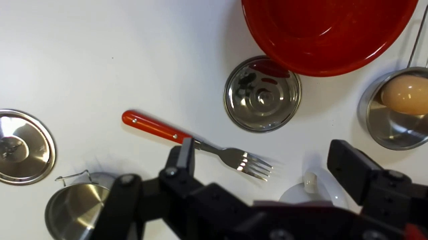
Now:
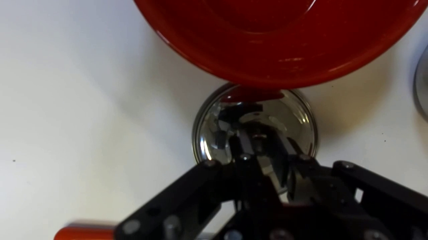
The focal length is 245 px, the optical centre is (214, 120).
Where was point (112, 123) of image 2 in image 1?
[182, 57]
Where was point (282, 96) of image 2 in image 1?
[288, 76]
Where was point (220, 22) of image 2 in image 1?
[271, 21]
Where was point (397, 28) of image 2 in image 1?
[359, 63]
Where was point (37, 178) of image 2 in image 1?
[121, 74]
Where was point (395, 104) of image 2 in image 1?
[346, 107]
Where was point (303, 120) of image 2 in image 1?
[293, 98]
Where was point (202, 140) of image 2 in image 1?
[232, 87]
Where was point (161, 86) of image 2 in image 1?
[220, 45]
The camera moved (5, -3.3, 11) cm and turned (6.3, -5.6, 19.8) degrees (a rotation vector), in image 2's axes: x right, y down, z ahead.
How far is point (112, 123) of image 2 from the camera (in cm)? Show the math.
Same point in image 1: (182, 57)
Lens distortion: small
Corrected for the turn = (182, 57) rotated by (-6.3, 5.6, -19.8) degrees = (192, 95)
Shift in x = 192 - 112 = 80 px
Pixels from centre = 192 - 214 = -22 px
Depth = (focal length × move right - pixels from centre × move ahead) / shift = (245 × 5 - (-22) × 11) / 80 = (1225 - (-242)) / 80 = 1467 / 80 = 18.3 cm
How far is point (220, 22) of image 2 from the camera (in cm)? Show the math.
Same point in image 1: (271, 21)
Lens distortion: small
Corrected for the turn = (271, 21) rotated by (-6.3, 5.6, -19.8) degrees = (261, 32)
Shift in x = 261 - 220 = 41 px
Pixels from centre = 261 - 214 = 47 px
Depth = (focal length × move right - pixels from centre × move ahead) / shift = (245 × 5 - 47 × 11) / 41 = (1225 - 517) / 41 = 708 / 41 = 17.3 cm
